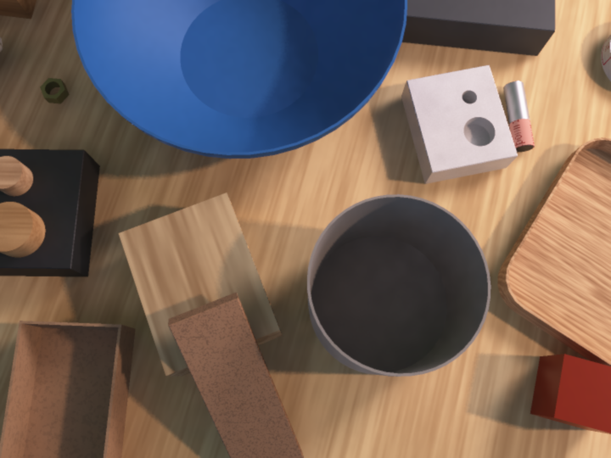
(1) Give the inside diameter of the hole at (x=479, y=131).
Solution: 0.02 m
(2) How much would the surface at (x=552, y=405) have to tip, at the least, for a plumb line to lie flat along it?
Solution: 1°
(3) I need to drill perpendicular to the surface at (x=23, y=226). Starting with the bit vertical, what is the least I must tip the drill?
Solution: 0°
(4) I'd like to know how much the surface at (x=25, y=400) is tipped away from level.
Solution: 90°
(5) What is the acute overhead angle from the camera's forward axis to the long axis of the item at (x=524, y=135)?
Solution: 4°
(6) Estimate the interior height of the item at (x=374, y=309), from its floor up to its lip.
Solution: 0.09 m
